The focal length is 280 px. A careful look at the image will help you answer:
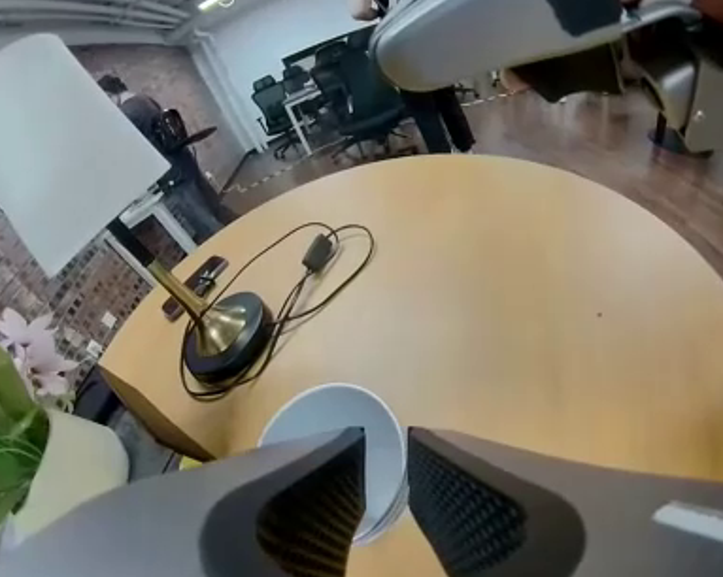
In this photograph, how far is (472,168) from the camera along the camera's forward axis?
17.50 inches

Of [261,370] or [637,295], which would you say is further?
[261,370]

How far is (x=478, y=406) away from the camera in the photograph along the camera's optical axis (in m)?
0.200

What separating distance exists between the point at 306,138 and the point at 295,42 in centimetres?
167.9

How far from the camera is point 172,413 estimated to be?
1.003 ft

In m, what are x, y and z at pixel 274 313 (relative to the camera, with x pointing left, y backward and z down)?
(0.114, -0.364, 0.033)

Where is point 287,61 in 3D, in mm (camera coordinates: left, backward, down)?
(1227, -3796, -3638)

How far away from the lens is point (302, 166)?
343.1 cm

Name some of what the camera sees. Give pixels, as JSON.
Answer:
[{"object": "cup", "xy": [382, 459]}]

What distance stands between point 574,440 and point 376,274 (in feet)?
0.864

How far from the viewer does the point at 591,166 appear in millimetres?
1516

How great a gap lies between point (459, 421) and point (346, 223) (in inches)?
13.72

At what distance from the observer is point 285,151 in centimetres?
424.8

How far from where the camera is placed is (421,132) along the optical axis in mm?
1557

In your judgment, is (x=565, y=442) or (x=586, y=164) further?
(x=586, y=164)

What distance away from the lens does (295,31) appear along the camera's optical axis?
11.377 ft

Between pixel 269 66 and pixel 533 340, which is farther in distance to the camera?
pixel 269 66

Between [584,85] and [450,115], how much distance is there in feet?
6.155
